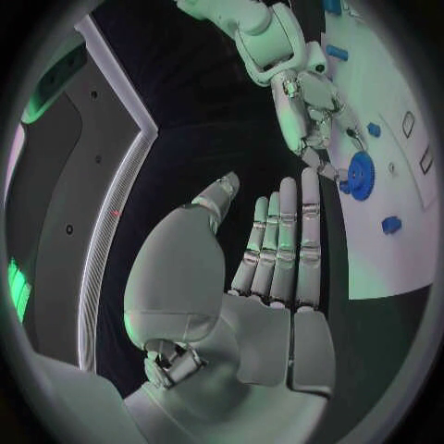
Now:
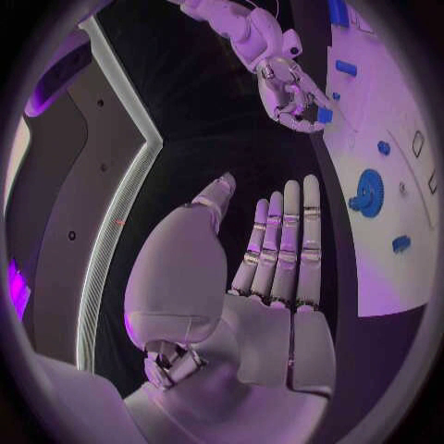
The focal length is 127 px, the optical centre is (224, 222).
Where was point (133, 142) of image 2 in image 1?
[128, 132]
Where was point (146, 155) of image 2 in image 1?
[141, 144]
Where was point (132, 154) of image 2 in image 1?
[127, 144]
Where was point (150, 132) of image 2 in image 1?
[145, 121]
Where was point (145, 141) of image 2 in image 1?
[140, 130]
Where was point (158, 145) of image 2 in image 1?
[153, 134]
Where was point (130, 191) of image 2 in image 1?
[126, 181]
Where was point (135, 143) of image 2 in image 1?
[130, 133]
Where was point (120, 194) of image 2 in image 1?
[116, 185]
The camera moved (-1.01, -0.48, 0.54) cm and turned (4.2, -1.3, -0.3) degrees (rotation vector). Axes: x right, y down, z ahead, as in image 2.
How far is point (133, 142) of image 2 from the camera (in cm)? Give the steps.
Same point in image 1: (128, 132)
Lens distortion: too large to triangulate
Depth by eye ~ 102.1 cm
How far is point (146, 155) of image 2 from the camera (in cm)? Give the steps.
Same point in image 1: (141, 144)
Lens distortion: too large to triangulate
Depth by eye ~ 119.8 cm
